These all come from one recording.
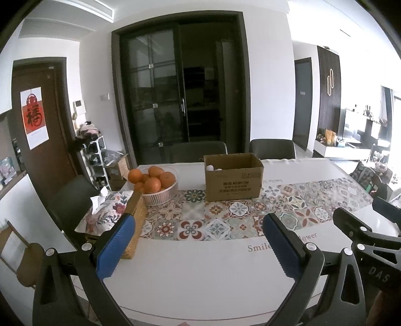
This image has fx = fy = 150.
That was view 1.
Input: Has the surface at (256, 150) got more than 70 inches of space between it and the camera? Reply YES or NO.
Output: NO
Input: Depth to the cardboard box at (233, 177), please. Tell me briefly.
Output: Somewhere near 23.0 inches.
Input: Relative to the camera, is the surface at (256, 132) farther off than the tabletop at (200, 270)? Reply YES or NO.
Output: YES
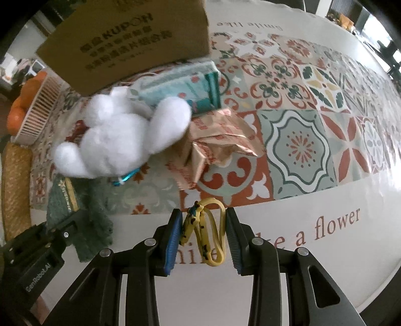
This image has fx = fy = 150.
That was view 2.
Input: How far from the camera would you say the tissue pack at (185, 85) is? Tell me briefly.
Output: It's 4.7 inches away.
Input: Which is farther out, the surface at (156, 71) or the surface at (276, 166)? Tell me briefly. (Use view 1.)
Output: Looks like the surface at (156, 71).
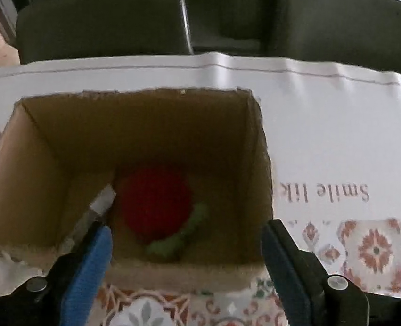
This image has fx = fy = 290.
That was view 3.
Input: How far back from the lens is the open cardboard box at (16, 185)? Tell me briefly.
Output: Looks like 9.7 inches.
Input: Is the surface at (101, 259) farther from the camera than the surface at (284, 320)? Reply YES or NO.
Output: NO
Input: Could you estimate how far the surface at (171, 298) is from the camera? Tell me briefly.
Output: Its depth is about 11.6 inches.
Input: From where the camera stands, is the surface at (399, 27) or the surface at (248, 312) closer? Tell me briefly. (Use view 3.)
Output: The surface at (248, 312).
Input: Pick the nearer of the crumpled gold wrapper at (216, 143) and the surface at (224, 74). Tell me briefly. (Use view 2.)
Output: The nearer one is the crumpled gold wrapper at (216, 143).
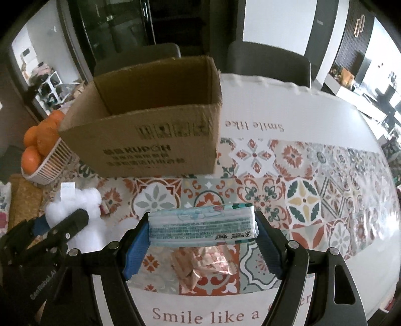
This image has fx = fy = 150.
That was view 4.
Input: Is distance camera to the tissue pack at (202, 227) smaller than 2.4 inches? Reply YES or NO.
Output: NO
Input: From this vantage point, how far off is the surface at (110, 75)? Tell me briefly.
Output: Roughly 8.2 inches.
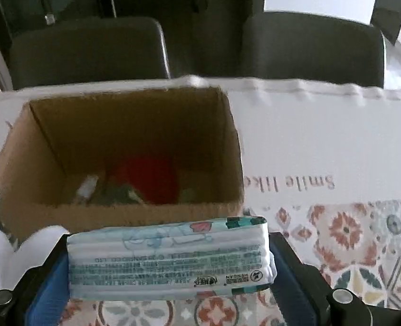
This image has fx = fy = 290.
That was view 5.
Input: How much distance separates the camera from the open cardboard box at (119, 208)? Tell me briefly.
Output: Maybe 8.4 inches.
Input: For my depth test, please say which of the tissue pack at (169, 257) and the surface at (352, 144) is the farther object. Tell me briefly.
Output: That's the surface at (352, 144).
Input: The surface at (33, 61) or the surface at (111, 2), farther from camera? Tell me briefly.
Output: The surface at (111, 2) is further.
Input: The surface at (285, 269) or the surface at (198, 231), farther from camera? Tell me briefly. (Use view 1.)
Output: The farther one is the surface at (198, 231).
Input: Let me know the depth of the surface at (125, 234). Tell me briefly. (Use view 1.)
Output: Close to 3.7 inches.
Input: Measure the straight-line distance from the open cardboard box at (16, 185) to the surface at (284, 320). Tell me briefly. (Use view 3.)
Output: approx 12.4 inches
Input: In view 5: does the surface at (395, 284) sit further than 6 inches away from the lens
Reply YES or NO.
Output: YES
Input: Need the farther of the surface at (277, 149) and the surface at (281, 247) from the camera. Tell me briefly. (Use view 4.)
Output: The surface at (277, 149) sits farther back.
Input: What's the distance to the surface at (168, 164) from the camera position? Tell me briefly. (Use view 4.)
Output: Somewhere near 9.2 inches.
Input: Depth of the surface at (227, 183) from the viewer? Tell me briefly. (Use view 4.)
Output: 10.5 inches.
